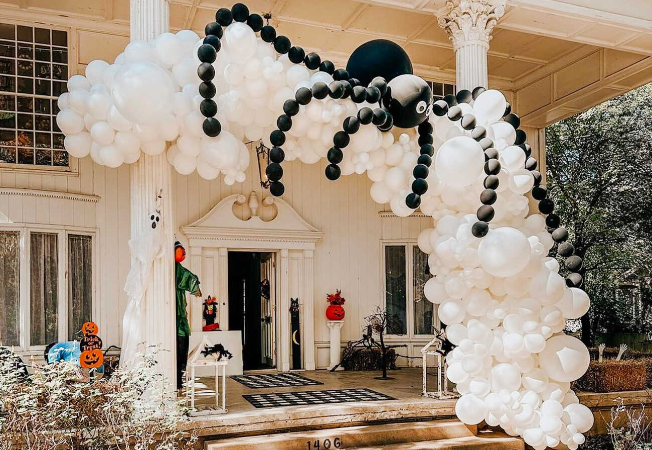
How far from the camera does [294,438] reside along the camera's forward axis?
668 centimetres

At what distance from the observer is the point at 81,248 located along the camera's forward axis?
31.1 feet

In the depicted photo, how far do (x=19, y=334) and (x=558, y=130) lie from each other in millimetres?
13184

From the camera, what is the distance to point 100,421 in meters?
5.97

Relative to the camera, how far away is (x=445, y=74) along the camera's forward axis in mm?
11828

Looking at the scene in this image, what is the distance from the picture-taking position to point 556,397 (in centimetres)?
694

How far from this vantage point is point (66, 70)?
374 inches

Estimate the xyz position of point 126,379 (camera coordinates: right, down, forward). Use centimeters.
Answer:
(-186, 144, 630)

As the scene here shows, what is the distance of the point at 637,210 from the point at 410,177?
9.60 m

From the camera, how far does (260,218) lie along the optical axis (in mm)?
10953

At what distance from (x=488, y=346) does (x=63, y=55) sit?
698cm

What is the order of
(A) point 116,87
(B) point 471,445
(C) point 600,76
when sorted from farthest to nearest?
(C) point 600,76
(B) point 471,445
(A) point 116,87

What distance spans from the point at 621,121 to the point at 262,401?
1184 cm

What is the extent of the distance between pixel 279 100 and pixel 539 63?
6.61 metres

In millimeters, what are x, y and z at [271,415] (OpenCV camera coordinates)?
(-561, 1943, 6898)

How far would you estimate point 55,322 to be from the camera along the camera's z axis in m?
9.05

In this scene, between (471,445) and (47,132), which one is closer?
(471,445)

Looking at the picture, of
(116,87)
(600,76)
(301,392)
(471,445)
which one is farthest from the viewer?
(600,76)

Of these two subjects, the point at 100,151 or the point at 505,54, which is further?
the point at 505,54

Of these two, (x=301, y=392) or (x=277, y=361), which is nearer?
(x=301, y=392)

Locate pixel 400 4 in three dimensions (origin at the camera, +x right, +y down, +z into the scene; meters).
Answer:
(0.91, -2.68, 8.21)

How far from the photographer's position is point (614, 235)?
49.5 ft

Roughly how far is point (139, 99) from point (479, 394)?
4.45 m
